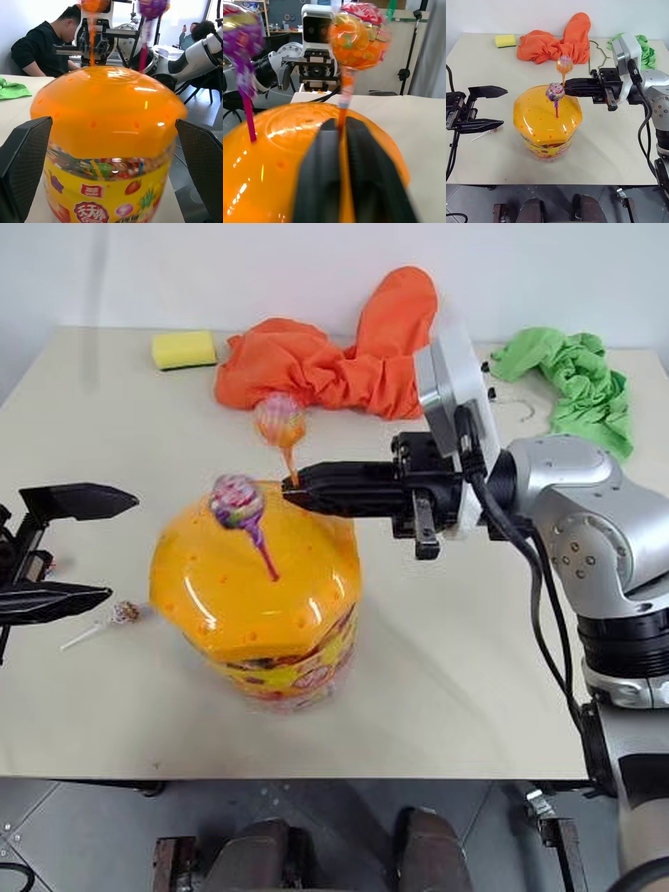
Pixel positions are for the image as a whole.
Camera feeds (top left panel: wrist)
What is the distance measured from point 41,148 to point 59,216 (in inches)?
4.74

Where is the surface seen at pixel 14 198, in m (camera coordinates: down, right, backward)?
(0.029, -0.032, -0.058)

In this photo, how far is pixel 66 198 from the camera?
152 millimetres

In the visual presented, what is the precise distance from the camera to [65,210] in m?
0.159

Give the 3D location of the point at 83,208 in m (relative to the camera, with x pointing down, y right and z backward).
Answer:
(0.081, -0.023, -0.150)

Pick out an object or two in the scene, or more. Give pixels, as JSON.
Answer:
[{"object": "table", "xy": [5, 111]}]

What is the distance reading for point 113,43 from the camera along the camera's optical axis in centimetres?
27.9

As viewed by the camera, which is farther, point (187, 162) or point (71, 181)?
point (71, 181)

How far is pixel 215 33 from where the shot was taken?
1.134ft

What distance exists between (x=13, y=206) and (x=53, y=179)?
0.101 metres

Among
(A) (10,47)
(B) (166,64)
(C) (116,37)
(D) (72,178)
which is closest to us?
(D) (72,178)

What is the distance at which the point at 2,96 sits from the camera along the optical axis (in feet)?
2.059

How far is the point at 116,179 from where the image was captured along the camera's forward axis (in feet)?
0.451

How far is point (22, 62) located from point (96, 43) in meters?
0.911

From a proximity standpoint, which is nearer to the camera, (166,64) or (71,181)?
(71,181)

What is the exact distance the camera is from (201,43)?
366 mm

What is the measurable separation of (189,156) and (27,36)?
1.181 meters

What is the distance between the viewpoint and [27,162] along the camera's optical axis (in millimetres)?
67
